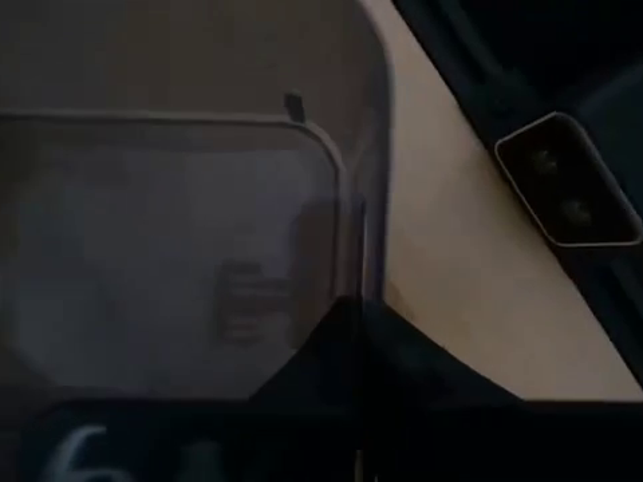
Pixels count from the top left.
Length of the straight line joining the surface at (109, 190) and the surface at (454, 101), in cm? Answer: 13.8
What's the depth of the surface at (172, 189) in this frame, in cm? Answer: 16.8
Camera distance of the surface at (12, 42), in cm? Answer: 17.0
